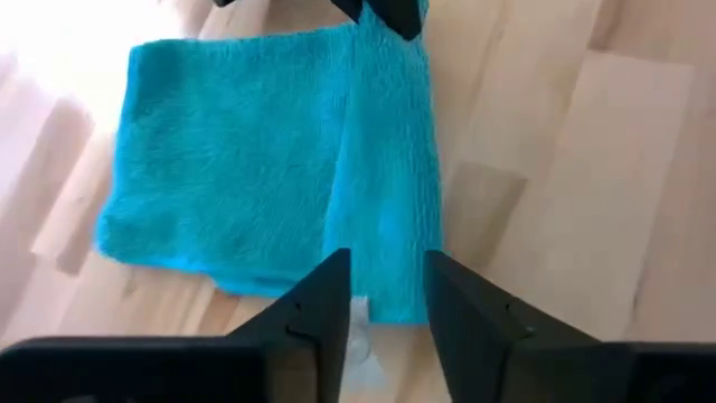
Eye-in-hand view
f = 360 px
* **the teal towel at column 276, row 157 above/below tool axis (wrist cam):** 0.7 inches up.
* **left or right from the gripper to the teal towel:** Left.
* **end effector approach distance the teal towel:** 3.1 inches.
